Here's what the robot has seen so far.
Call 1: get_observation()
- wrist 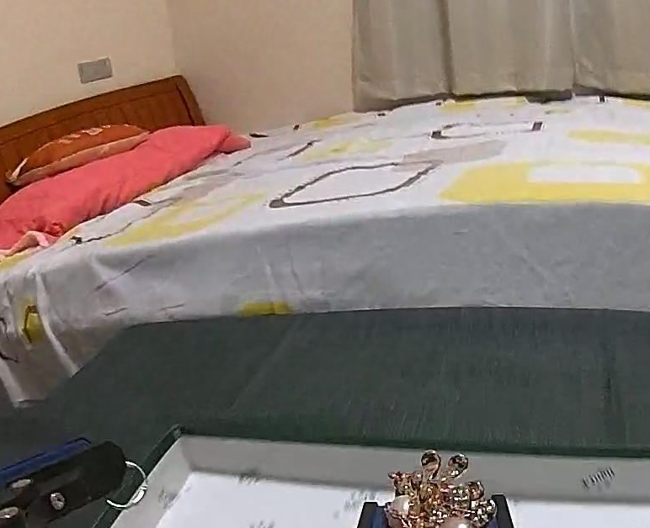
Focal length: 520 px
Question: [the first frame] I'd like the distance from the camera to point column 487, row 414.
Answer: About 31.8 centimeters

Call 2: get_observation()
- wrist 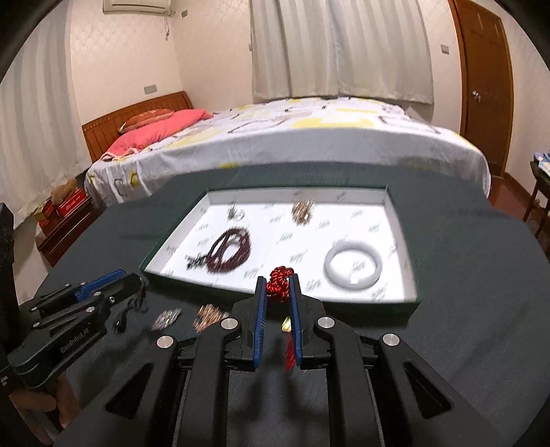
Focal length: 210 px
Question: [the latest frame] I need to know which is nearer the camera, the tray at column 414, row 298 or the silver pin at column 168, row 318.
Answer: The tray

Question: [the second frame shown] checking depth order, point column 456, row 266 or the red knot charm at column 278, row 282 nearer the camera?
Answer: The red knot charm at column 278, row 282

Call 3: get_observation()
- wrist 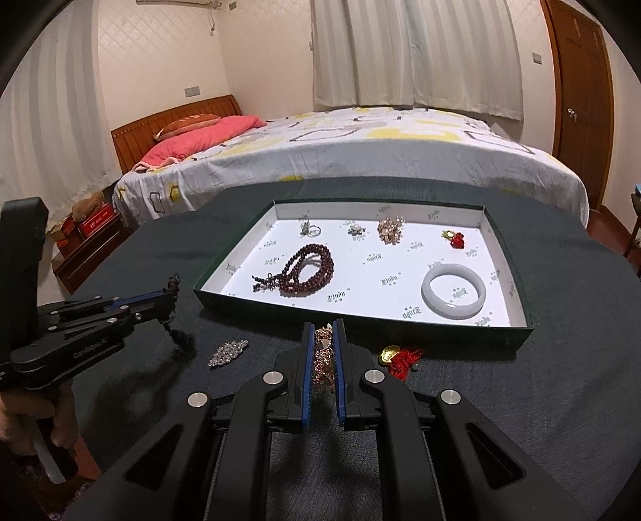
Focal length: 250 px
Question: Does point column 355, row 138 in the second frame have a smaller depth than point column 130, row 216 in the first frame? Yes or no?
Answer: Yes

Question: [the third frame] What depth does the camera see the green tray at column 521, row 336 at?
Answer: About 14.5 centimeters

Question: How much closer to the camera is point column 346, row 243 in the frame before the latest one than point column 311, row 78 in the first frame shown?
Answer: 178.0 centimeters

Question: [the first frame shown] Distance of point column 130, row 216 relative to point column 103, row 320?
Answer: About 32.8 centimeters

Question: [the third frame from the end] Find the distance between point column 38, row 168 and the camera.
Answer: About 135.3 centimeters

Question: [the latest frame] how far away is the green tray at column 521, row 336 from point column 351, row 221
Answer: About 27.5 centimeters

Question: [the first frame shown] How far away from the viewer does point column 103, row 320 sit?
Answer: About 73.5 centimeters

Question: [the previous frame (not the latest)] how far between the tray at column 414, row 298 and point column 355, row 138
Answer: About 46.1 centimeters

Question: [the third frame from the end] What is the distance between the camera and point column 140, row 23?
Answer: About 205.5 centimeters

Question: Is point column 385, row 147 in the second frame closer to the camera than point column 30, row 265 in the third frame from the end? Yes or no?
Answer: Yes

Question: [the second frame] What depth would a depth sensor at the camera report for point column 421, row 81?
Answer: About 113.9 centimeters

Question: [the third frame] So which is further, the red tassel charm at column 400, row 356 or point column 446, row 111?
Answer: Point column 446, row 111

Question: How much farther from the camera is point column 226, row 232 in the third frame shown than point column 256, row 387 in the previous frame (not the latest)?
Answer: 24.9 centimeters

